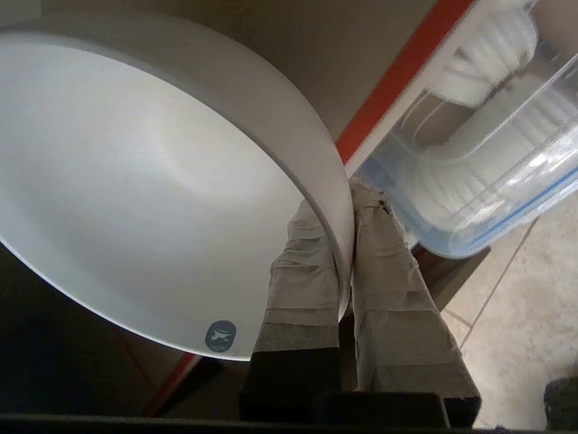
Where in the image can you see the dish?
(103, 169)

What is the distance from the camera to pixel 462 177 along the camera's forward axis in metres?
0.332

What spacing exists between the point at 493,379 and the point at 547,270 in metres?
0.251

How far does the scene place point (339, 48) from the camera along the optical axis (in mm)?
162

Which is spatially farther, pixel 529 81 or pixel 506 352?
pixel 506 352

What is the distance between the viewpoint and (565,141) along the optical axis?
0.272 meters

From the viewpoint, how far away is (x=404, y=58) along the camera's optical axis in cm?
13.3

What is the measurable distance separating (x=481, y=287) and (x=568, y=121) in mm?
455

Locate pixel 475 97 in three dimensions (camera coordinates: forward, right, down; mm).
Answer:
(319, 158, -101)

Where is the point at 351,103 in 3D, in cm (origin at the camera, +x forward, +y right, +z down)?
(16.6, 2.7, -4.9)

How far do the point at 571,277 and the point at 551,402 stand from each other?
9.02 inches

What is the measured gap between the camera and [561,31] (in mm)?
282

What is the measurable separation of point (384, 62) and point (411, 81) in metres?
0.018

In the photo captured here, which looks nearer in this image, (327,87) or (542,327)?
(327,87)

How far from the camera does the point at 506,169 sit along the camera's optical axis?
0.305m

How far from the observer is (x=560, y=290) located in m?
0.573

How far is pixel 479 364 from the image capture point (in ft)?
2.324

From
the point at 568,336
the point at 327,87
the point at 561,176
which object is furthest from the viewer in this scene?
the point at 568,336
